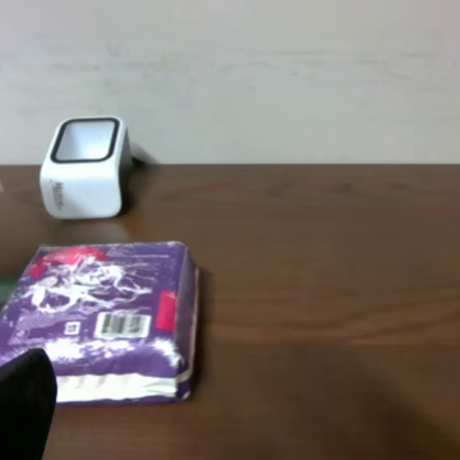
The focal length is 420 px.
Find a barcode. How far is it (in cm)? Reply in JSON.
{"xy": [122, 325], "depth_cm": 25.3}
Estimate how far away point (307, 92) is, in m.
0.555
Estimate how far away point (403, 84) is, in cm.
54.4
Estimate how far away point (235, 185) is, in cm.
54.8
